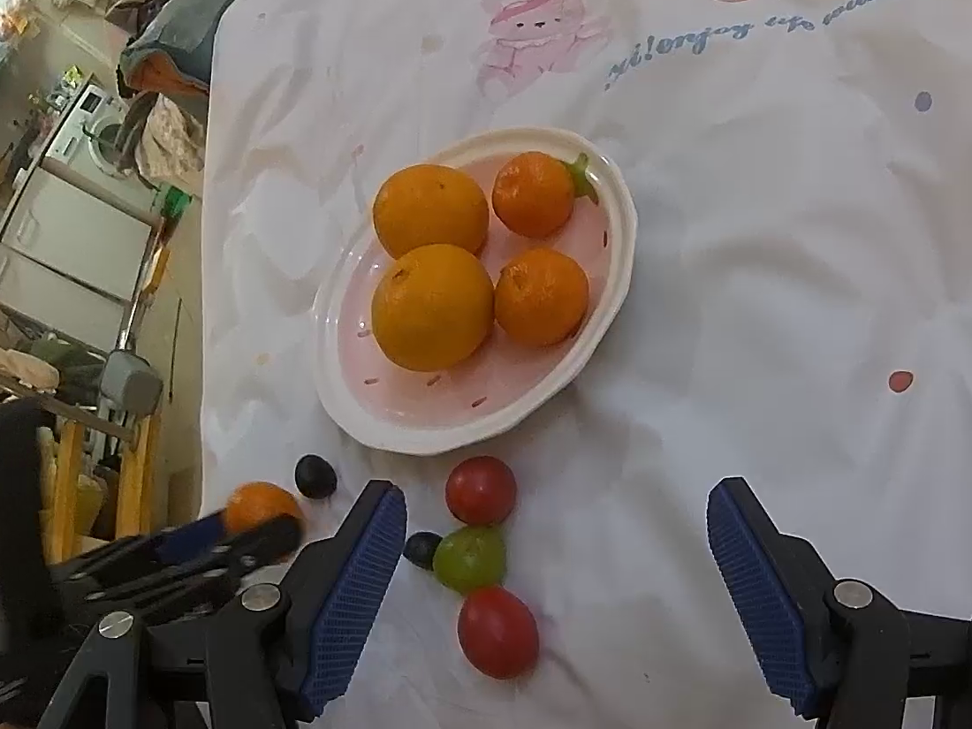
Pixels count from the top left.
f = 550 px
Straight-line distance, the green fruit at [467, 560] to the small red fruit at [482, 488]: 3.2 cm.
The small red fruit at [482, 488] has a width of 3.1 cm.
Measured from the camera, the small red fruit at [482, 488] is 22.4 cm away.
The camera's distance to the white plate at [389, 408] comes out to 27.6 cm.
